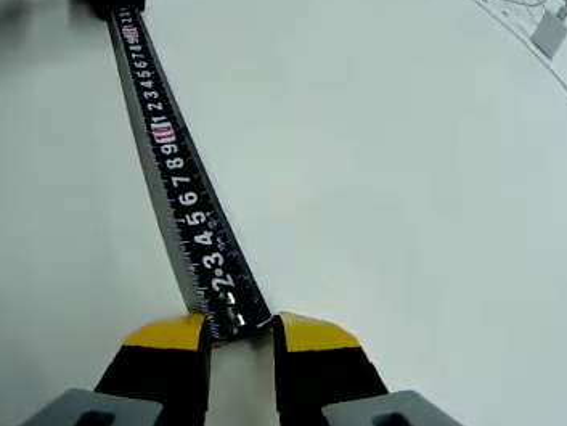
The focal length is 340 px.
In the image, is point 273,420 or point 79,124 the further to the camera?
point 79,124

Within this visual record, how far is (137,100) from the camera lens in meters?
0.163

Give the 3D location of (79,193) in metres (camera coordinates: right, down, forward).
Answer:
(-0.099, -0.007, 0.146)

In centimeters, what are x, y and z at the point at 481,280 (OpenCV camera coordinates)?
(10.8, 4.0, 16.2)

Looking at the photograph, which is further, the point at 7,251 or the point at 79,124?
the point at 79,124

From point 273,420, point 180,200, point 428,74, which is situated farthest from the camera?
point 428,74

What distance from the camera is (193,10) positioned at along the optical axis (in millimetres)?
226

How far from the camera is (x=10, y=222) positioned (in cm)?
13.1

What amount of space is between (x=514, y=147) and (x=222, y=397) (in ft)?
0.817

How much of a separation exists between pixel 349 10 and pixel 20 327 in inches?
12.72

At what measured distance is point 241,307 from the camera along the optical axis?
0.395 feet

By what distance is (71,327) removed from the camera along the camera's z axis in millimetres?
120

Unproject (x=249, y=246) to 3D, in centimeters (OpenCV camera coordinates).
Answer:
(-1.5, 1.5, 15.1)

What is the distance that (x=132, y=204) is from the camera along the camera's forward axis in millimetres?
150

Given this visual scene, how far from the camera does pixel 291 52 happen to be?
21.6cm

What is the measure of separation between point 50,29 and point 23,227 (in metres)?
0.180

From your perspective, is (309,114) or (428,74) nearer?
(309,114)

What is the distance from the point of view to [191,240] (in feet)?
0.433

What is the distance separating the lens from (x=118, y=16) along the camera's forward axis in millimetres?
195

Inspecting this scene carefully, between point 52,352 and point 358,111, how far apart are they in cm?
20.8

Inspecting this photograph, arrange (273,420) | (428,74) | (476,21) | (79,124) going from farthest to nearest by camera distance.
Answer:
(476,21) > (428,74) > (79,124) > (273,420)

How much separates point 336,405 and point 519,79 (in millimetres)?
343

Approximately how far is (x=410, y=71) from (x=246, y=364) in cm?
22.2
